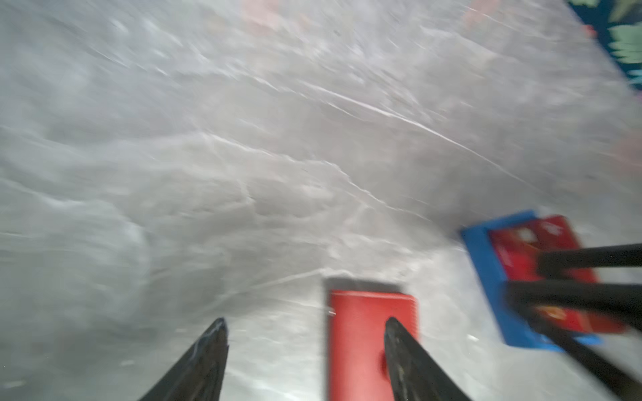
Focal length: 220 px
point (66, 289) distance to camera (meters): 0.173
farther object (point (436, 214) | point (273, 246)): point (436, 214)
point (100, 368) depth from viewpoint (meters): 0.161
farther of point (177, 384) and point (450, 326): point (450, 326)
